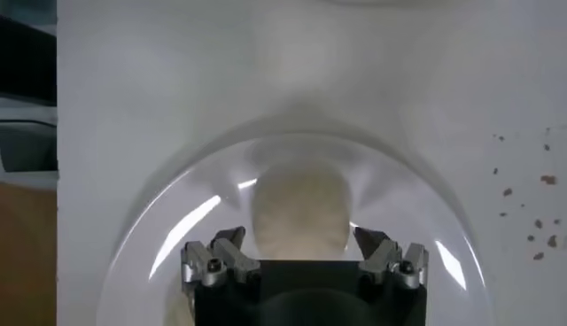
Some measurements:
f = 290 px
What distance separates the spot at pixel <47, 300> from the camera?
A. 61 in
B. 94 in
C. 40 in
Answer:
C.
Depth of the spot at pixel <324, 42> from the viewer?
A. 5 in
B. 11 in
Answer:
B.
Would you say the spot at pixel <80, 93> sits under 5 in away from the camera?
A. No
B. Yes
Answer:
A.
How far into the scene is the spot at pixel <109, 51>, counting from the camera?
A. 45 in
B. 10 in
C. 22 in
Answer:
B.
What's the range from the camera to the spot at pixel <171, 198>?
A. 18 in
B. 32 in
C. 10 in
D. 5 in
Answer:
C.
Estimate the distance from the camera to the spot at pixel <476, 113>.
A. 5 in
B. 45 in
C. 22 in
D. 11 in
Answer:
D.
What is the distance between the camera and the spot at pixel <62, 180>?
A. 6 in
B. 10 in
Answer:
B.
